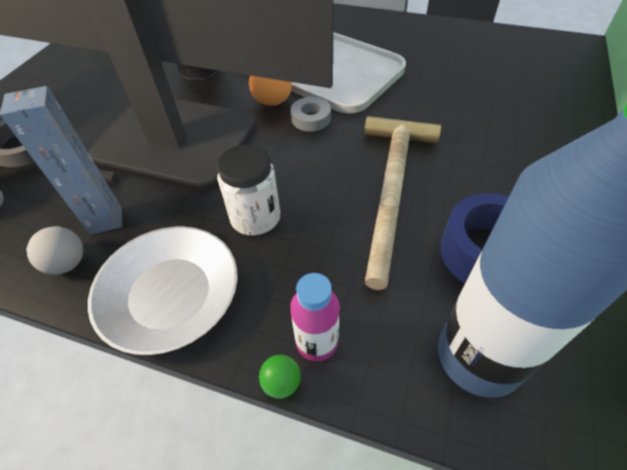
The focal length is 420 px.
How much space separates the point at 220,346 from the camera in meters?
0.448

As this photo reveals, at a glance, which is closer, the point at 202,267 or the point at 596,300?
the point at 596,300

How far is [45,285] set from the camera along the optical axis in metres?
0.502

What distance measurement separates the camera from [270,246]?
526 millimetres

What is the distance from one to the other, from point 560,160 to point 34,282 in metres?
0.556

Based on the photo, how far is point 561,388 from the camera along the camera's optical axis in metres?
0.410

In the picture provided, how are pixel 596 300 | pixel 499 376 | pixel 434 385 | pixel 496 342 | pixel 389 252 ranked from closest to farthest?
pixel 596 300
pixel 496 342
pixel 499 376
pixel 434 385
pixel 389 252

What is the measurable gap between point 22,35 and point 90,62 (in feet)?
0.751

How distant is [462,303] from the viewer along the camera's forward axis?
1.165 ft

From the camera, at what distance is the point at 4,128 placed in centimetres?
66.1

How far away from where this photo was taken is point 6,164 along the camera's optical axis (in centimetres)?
63.0

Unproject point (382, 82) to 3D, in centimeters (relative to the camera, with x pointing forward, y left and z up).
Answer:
(73.0, -12.1, 26.6)

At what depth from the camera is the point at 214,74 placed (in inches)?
30.24

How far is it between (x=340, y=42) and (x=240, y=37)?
394 millimetres

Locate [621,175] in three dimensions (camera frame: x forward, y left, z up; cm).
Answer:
(20.6, -15.2, 2.9)

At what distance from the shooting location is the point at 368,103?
0.692 m

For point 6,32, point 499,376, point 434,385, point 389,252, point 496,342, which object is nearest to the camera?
point 496,342

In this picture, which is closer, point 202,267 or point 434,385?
point 434,385

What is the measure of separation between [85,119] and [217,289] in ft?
1.416

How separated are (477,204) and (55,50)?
0.862 metres

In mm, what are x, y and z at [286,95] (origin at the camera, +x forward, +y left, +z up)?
(682, 44, 228)

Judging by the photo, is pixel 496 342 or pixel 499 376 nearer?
pixel 496 342

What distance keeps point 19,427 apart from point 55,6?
3.965 feet
